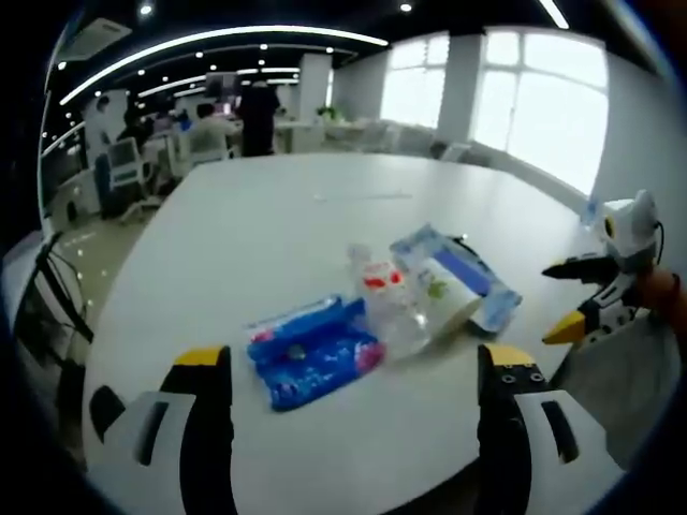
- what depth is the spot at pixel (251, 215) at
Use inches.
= 18.1
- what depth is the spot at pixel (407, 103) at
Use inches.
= 132.1
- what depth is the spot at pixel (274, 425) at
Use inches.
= 5.9
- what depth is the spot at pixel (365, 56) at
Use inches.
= 153.7
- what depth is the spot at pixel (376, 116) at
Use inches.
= 166.0
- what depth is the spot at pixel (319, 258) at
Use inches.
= 14.2
